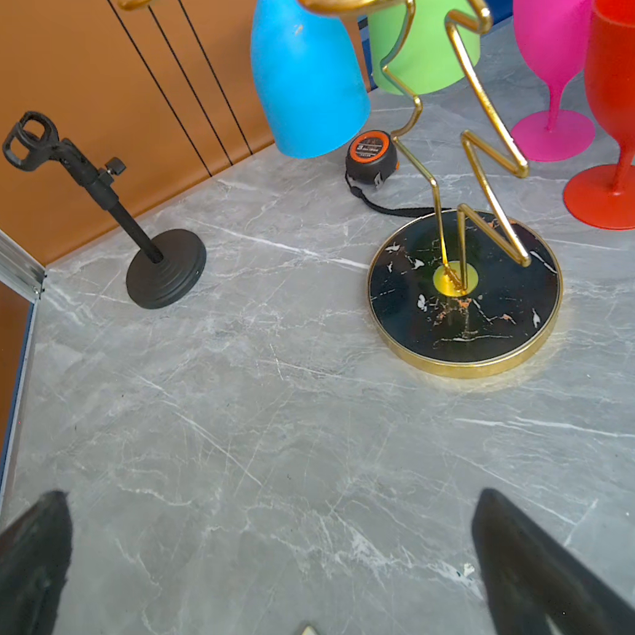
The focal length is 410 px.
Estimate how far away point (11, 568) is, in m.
0.070
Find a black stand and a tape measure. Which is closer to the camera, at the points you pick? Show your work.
Black stand: at (166, 265), depth ~ 51.2 cm
Tape measure: at (371, 155), depth ~ 46.4 cm
Depths: 46.4 < 51.2
Closer to the camera: tape measure
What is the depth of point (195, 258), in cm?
50.8
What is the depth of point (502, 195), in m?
0.415
